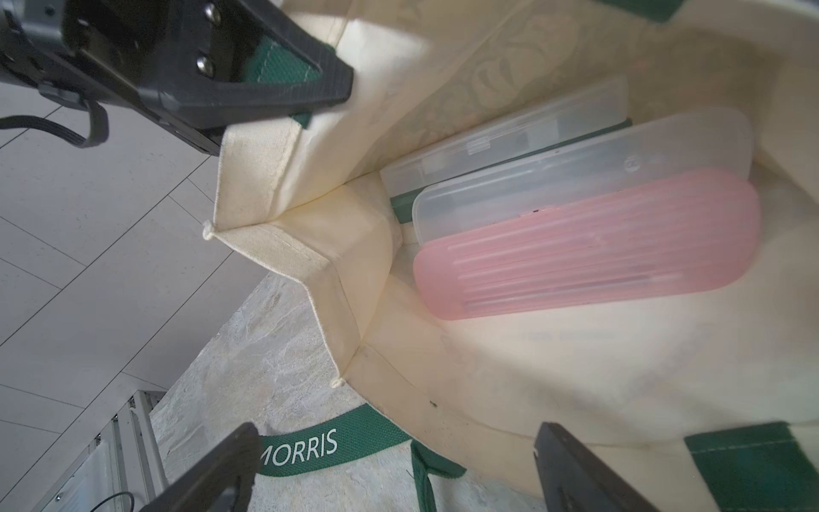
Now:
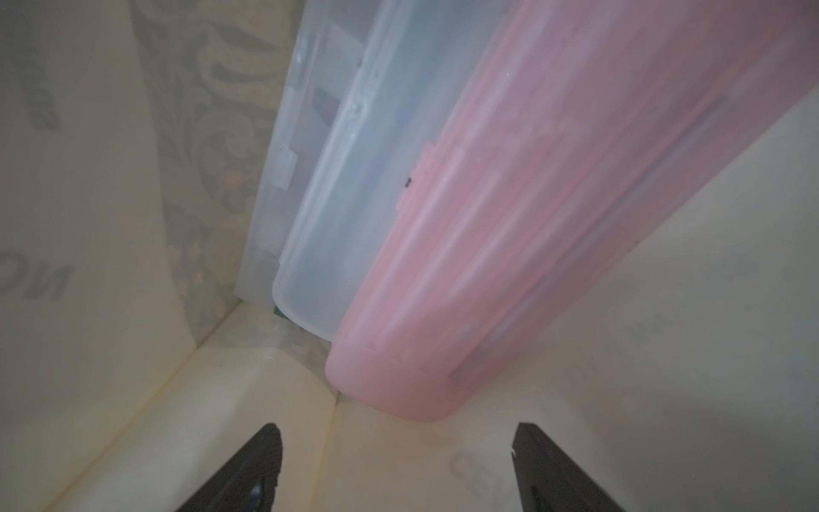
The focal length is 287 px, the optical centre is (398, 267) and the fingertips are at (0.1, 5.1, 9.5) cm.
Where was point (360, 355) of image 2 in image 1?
[443, 260]
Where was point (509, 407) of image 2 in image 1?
[480, 335]
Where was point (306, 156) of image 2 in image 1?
[491, 153]
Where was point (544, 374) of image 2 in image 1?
[506, 332]
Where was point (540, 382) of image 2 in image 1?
[502, 334]
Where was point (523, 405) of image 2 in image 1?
[487, 339]
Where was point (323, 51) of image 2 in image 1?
[542, 124]
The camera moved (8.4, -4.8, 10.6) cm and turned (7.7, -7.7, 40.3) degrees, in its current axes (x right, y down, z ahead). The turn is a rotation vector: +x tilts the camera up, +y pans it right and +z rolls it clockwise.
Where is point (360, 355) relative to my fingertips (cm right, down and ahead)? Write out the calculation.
In image 1: (443, 260)
Lens distortion: small
Without the rotation = (443, 260) rotated by (-7.7, 7.7, -40.3) degrees = (478, 254)
Disparity in x = 478 - 360 = 118 px
Pixels from centre = 478 - 398 = 80 px
Depth = (focal length * move right - pixels from centre * move ahead) / disparity = (287 * 8.4 - 80 * 10.6) / 118 = (2410.8 - 848) / 118 = 1562.8 / 118 = 13.2 cm
Right of the camera ≈ -1.8 cm
Down from the camera ≈ 3.8 cm
Offset = (right, down, depth) - fingertips = (-1.8, 3.8, 13.2) - (0.1, 5.1, 9.5) = (-1.9, -1.3, 3.7) cm
Is that point where the fingertips would close? no
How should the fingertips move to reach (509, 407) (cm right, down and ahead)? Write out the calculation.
In image 1: (480, 335)
Lens distortion: small
Without the rotation = (480, 335) rotated by (-7.7, 7.7, -40.3) degrees = (564, 289)
Disparity in y = 289 - 407 = -118 px
Pixels from centre = 289 - 267 = 22 px
Depth = (focal length * move down - pixels from centre * move ahead) / disparity = (287 * (-4.8) - 22 * 10.6) / (-118) = (-1377.6 - 233.2) / (-118) = -1610.8 / (-118) = 13.7 cm
Right of the camera ≈ 5.3 cm
Down from the camera ≈ 6.2 cm
Offset = (right, down, depth) - fingertips = (5.3, 6.2, 13.7) - (0.1, 5.1, 9.5) = (5.2, 1.1, 4.2) cm
Is that point where the fingertips would close? no
